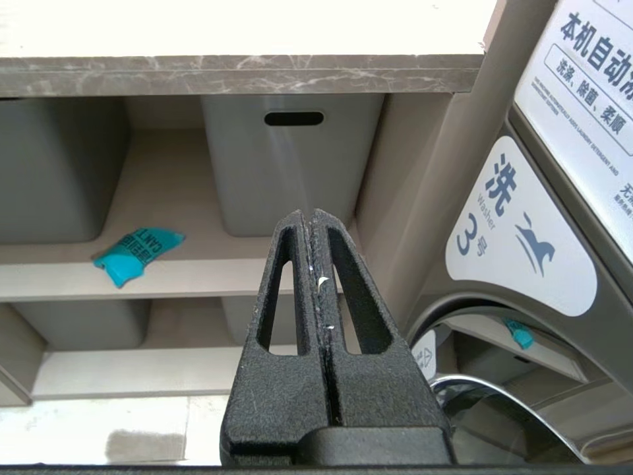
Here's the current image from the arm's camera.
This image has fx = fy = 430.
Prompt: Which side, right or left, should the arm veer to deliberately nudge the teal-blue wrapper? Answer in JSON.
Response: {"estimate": "left"}

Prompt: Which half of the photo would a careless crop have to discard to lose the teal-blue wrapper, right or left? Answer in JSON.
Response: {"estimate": "left"}

